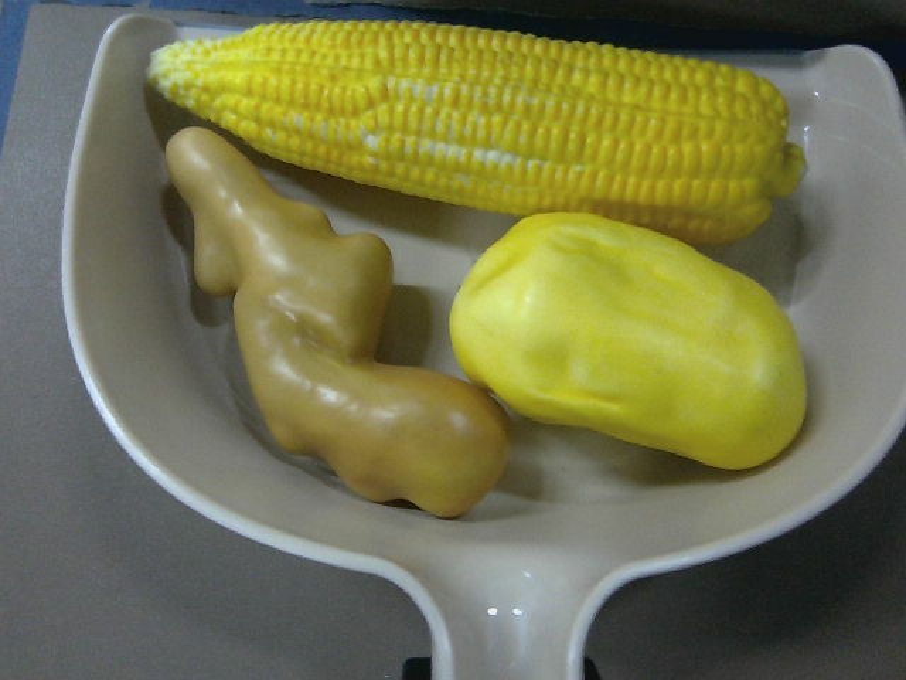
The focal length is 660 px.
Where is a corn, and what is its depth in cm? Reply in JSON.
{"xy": [501, 121], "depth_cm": 17.1}
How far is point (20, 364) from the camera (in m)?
0.209
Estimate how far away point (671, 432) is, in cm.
15.8
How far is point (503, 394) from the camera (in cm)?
16.4
